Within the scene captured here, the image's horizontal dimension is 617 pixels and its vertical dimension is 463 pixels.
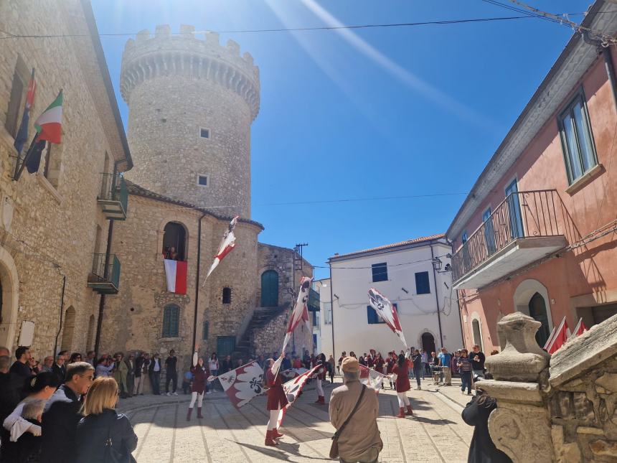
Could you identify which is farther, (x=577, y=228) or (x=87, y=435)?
(x=577, y=228)

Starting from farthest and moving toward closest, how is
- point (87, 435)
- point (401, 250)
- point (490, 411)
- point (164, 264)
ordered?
point (401, 250) > point (164, 264) > point (490, 411) > point (87, 435)

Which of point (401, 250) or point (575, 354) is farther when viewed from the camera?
point (401, 250)

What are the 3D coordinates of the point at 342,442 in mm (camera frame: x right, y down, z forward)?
(350, 2165, 4195)

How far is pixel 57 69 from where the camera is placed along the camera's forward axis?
374 inches

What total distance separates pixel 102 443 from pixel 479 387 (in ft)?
10.5

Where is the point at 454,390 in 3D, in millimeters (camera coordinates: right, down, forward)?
(5611, 6121, 15711)

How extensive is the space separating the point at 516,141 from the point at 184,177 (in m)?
19.7

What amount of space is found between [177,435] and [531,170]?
10501 millimetres

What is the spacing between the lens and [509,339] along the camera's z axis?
12.5 ft

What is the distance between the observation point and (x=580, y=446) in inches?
127

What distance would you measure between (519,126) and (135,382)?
52.6 ft

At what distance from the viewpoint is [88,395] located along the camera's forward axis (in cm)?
315

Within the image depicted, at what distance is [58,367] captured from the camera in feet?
27.5

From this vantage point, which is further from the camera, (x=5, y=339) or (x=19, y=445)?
(x=5, y=339)

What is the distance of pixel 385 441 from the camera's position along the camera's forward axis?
788 centimetres

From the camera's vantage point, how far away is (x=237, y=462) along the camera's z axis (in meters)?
6.68

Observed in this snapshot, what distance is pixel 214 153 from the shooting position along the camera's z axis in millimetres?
26578

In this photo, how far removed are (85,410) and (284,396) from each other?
5.81 m

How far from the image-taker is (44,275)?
31.3 ft

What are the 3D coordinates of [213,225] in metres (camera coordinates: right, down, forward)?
(-5.47, -0.37, 23.52)

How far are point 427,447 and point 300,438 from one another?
2635 millimetres

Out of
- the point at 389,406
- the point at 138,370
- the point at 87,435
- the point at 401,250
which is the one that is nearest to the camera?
the point at 87,435
